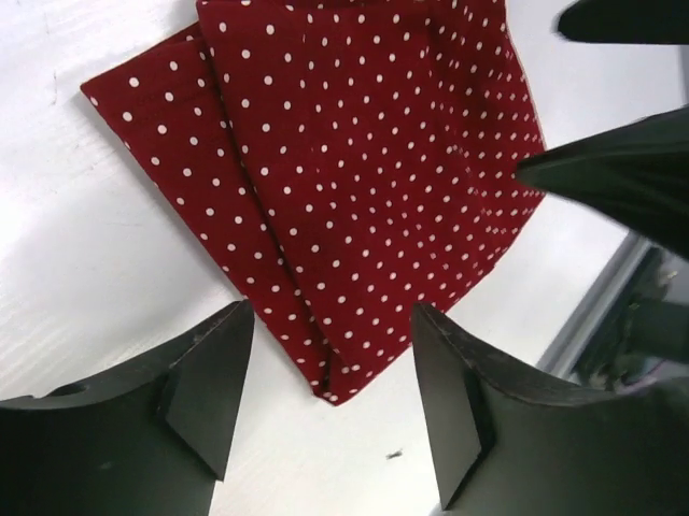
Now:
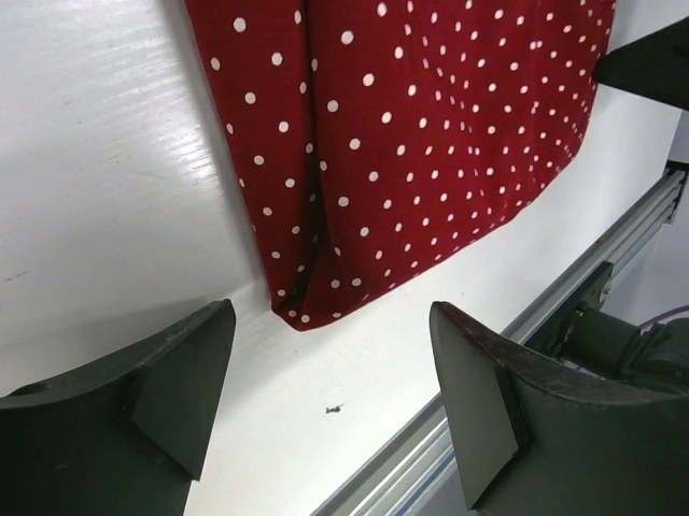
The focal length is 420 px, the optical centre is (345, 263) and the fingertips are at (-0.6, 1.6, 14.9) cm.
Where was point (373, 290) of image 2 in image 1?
[374, 367]
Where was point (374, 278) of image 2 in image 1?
[372, 357]
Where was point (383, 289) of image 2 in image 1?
[384, 364]
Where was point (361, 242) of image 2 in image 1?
[348, 339]
